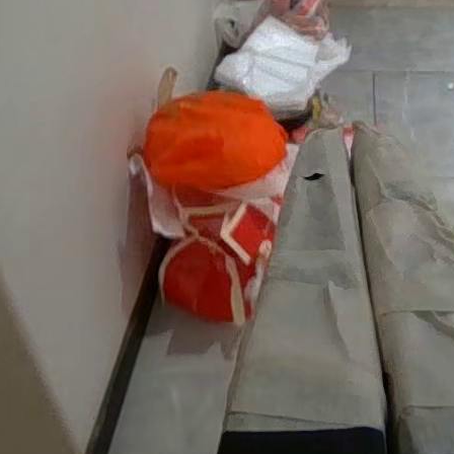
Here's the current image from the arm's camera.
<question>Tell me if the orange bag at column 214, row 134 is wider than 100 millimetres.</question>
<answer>yes</answer>
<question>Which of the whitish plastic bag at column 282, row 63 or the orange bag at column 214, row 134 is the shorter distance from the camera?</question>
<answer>orange bag</answer>
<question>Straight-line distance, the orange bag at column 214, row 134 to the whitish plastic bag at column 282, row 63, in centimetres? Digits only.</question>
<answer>53.3</answer>
